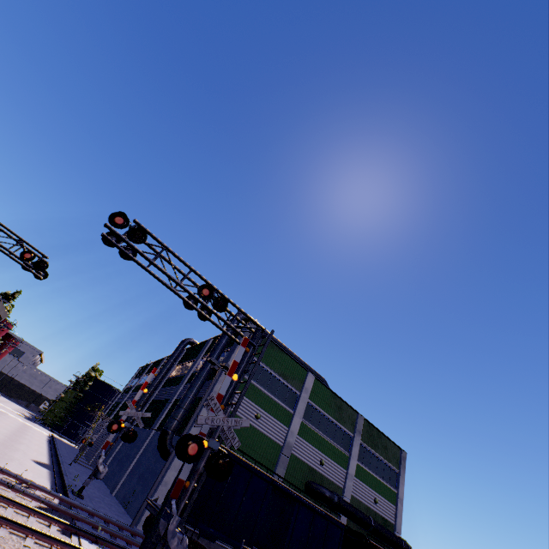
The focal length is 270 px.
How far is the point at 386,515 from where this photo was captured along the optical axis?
89.0 feet

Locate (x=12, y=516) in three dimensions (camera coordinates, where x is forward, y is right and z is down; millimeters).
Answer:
(8695, -8301, 7676)

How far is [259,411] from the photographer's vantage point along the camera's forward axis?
2286 centimetres

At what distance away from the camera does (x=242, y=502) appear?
584 inches

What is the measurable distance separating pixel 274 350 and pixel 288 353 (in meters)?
1.60

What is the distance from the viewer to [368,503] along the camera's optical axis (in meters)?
26.4

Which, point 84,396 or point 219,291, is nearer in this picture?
point 219,291

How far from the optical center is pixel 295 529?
52.8ft

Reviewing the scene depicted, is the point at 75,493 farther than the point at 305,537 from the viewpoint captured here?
No

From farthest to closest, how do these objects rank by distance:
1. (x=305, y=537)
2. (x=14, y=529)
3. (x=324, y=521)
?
(x=324, y=521)
(x=305, y=537)
(x=14, y=529)

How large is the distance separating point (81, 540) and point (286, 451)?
1639cm

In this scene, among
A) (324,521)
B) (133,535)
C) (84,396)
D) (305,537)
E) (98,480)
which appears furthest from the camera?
(84,396)

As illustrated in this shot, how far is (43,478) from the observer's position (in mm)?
16422

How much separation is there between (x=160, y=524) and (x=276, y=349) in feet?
61.5

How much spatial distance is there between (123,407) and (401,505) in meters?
38.6

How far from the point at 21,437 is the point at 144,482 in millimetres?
17028

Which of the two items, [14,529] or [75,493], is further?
[75,493]

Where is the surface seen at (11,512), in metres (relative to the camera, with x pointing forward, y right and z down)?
(8.86, -8.49, 7.68)

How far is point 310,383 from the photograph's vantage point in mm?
26938

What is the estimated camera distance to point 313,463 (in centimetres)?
2423

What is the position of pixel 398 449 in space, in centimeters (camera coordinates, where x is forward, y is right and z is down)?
(3161, 1427, 2010)

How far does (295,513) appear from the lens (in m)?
16.4

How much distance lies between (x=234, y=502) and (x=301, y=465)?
10.7 metres
